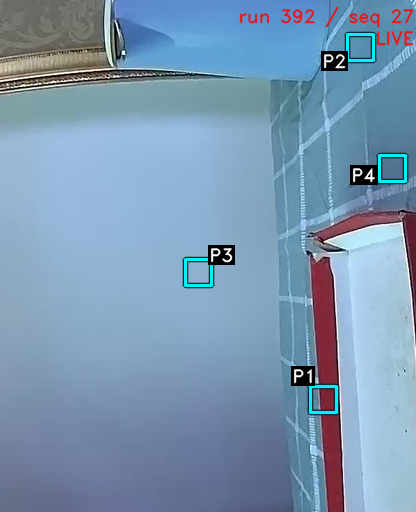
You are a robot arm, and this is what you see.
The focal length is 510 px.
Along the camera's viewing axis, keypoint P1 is 43.2 cm out.
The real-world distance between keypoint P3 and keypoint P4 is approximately 92.4 cm.
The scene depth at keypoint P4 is 34.8 cm.
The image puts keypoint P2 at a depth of 40.0 cm.
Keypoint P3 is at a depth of 125.4 cm.
